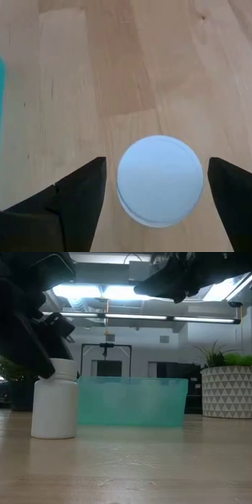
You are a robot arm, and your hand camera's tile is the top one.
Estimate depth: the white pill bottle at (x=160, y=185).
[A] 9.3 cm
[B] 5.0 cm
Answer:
A
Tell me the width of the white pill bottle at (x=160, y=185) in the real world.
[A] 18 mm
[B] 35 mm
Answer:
B
